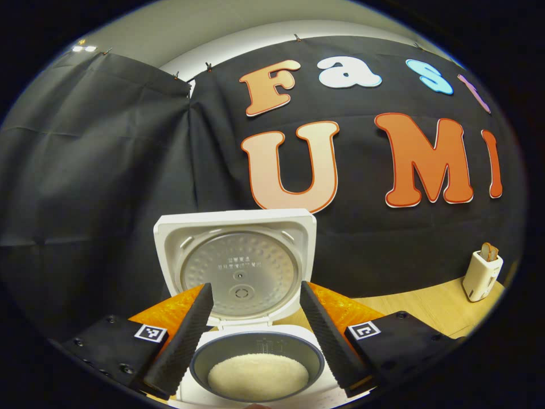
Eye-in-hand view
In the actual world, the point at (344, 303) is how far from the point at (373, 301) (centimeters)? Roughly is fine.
~63 centimeters
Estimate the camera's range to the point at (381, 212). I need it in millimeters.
~467 millimeters
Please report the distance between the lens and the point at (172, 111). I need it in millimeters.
~739 millimeters
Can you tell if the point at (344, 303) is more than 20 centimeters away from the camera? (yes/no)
no
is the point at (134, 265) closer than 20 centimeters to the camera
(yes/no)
no
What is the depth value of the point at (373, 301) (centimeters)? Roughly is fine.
~51 centimeters
